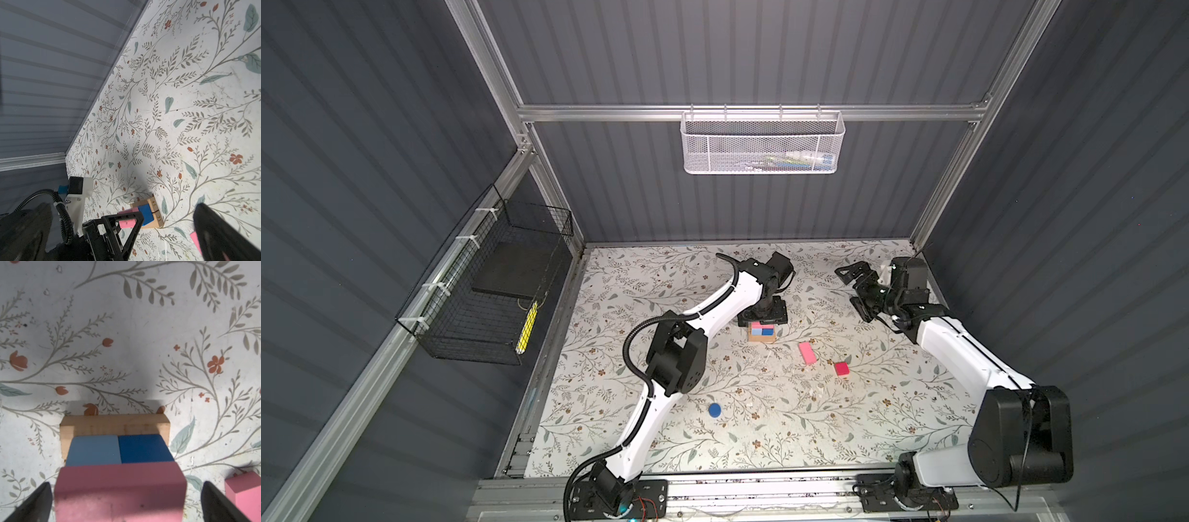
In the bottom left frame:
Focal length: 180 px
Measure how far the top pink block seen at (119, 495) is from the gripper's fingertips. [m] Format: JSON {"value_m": 0.016}
